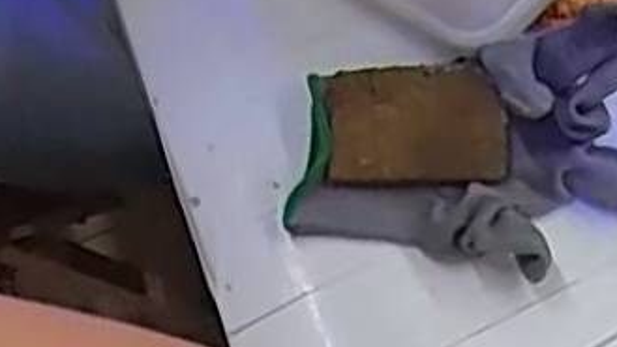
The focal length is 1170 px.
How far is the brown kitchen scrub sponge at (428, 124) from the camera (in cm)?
46.2
